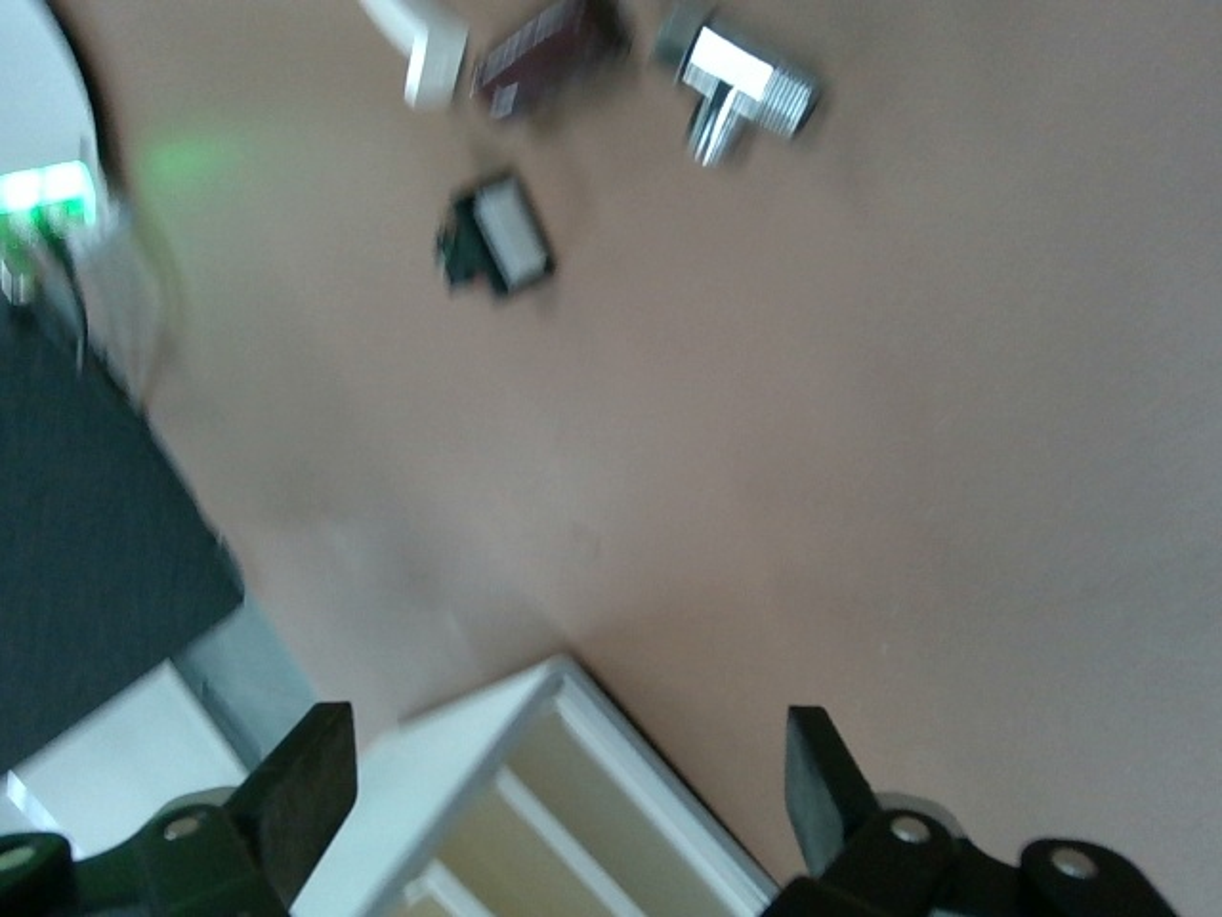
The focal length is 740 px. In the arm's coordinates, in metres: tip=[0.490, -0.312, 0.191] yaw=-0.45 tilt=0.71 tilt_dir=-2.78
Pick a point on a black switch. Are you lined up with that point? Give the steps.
Black switch: at (497, 239)
Spot straight below the gripper: (829, 388)
Error right in the image ≈ -0.149 m
Error up in the image ≈ 0.048 m
Image right, in the arm's axes = (cos(yaw), sin(yaw)) = (cos(-0.45), sin(-0.45)) = (0.900, -0.435)
Image up, in the arm's axes = (-sin(yaw), cos(yaw)) = (0.435, 0.900)
Move = error right × image right + error up × image up = -0.149 × (0.900, -0.435) + 0.048 × (0.435, 0.900) = (-0.113, 0.108) m
Goal = tip + move = (0.490, -0.312) + (-0.113, 0.108) = (0.377, -0.204) m
Length of the move = √((-0.113)² + 0.108²) = 0.156 m
Lined up (within 0.02 m)? 0.156 ≥ 0.02, so no
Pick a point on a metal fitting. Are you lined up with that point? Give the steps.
Metal fitting: at (736, 86)
Spot straight below the gripper: (829, 388)
Error right in the image ≈ -0.041 m
Error up in the image ≈ 0.112 m
Image right, in the arm's axes = (cos(yaw), sin(yaw)) = (cos(-0.45), sin(-0.45)) = (0.900, -0.435)
Image up, in the arm's axes = (-sin(yaw), cos(yaw)) = (0.435, 0.900)
Move = error right × image right + error up × image up = -0.041 × (0.900, -0.435) + 0.112 × (0.435, 0.900) = (0.012, 0.119) m
Goal = tip + move = (0.490, -0.312) + (0.012, 0.119) = (0.502, -0.193) m
Length of the move = √(0.012² + 0.119²) = 0.120 m
Lined up (within 0.02 m)? 0.120 ≥ 0.02, so no
